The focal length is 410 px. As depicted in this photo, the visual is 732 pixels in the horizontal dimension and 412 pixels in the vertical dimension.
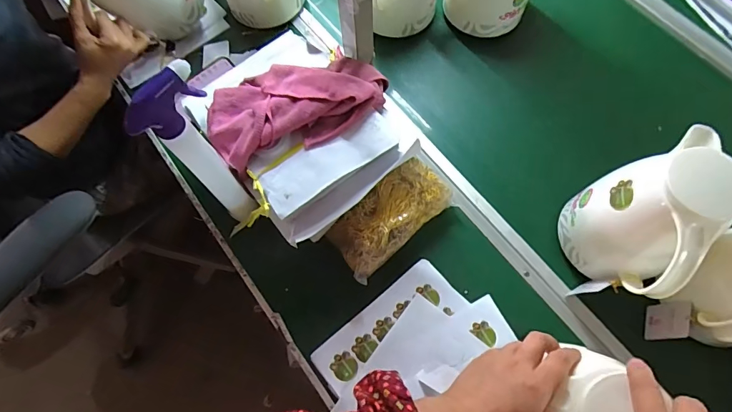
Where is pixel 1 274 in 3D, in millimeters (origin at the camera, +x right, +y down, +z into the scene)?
(-454, 85, 512)

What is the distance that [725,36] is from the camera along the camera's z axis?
2.474 feet

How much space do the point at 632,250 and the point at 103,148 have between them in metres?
0.80

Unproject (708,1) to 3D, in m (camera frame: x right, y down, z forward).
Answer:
(0.639, -0.380, 0.765)

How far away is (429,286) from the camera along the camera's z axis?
1.941 feet

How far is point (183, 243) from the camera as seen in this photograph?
1008 millimetres

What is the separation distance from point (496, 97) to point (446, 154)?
0.472 feet

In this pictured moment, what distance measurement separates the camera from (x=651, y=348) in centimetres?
56.8

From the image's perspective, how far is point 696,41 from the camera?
756mm

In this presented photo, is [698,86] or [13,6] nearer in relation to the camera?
[13,6]

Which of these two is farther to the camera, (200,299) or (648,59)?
(200,299)

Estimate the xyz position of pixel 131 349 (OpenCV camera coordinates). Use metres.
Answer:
(-0.556, 0.339, 0.971)

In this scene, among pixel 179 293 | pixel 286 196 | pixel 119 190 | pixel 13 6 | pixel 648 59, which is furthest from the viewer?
pixel 179 293

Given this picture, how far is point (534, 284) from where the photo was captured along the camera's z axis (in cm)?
59.5

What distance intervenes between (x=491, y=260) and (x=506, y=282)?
0.04 meters

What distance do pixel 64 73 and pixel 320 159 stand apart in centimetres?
49.7

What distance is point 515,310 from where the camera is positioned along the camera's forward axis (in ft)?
1.92

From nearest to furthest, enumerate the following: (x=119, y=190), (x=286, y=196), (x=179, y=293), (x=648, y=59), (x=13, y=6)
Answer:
(x=286, y=196) < (x=13, y=6) < (x=119, y=190) < (x=648, y=59) < (x=179, y=293)

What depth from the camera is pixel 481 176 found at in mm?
697

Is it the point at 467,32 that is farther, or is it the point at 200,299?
the point at 200,299

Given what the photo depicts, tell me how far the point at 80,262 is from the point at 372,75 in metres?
0.55

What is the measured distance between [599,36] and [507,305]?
0.60 metres

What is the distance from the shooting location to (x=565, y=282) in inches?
23.82
